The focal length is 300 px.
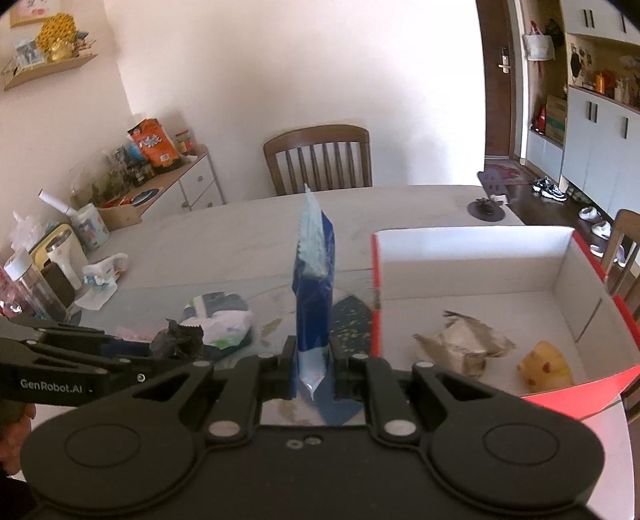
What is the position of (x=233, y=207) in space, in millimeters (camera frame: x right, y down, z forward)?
(-208, -170, 734)

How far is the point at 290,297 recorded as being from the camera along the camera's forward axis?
44.3 centimetres

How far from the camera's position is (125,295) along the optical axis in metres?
0.529

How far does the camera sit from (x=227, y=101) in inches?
44.18

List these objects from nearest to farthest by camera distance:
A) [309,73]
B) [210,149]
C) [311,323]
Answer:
[311,323] → [309,73] → [210,149]

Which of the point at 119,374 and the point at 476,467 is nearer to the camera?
the point at 476,467

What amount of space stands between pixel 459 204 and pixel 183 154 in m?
1.153

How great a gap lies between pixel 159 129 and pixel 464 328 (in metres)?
1.221

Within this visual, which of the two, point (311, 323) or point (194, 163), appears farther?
point (194, 163)

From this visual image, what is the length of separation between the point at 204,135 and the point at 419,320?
129.8 centimetres

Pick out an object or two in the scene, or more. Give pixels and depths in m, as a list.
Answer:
- wooden chair (318, 159): 1.270 m
- red cardboard box (375, 280): 0.280 m
- crumpled wrapper (464, 344): 0.275 m
- blue snack packet (313, 280): 0.094 m

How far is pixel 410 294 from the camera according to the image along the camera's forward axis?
386mm

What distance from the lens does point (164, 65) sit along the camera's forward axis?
0.984m

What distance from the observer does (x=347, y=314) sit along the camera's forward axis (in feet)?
1.306

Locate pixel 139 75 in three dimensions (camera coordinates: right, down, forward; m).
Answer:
(-0.839, -0.948, 1.005)

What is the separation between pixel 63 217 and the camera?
668 millimetres

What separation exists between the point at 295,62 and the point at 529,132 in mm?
2530

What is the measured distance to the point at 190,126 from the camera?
3.929 ft
